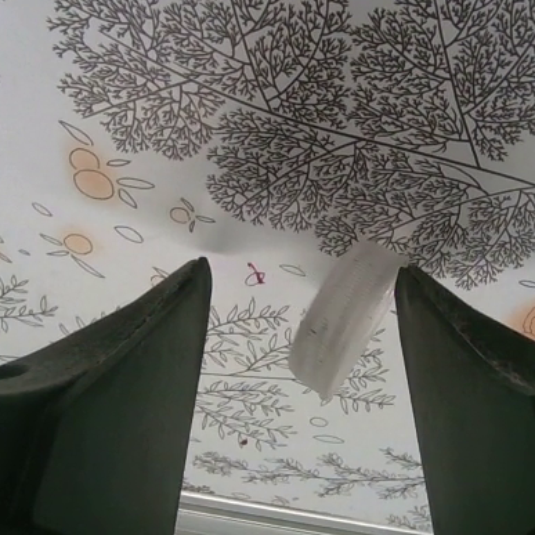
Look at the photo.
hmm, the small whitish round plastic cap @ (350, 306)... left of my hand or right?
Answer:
right
